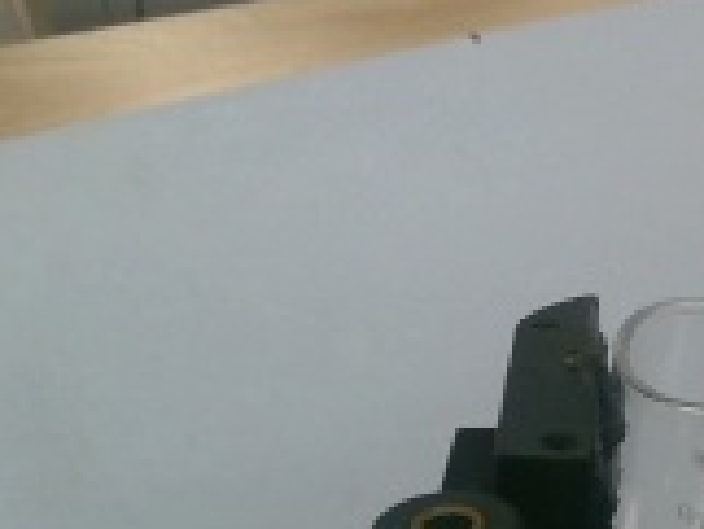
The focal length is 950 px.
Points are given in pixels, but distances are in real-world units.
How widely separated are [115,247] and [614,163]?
0.169 metres

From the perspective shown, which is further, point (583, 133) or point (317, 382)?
point (583, 133)

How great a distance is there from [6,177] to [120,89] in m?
0.090

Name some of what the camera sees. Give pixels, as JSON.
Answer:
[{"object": "clear test tube", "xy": [693, 478]}]

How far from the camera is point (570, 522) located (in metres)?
0.076

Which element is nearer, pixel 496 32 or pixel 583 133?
pixel 583 133

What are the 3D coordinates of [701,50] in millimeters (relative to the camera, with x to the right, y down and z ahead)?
(151, -94, 402)

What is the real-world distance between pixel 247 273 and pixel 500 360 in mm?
83

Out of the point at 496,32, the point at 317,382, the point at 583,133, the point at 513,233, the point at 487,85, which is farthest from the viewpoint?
the point at 496,32

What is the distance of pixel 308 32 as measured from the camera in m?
0.457

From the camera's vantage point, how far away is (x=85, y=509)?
0.785 feet

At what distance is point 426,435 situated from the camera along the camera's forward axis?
0.249 metres

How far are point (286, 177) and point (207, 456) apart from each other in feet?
0.394

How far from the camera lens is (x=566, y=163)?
0.341 metres

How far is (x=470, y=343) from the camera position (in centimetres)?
27.4

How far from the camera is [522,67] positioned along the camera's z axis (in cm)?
39.3

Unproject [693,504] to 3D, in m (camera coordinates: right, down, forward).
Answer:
(0.032, 0.022, 0.083)

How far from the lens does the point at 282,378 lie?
268 millimetres
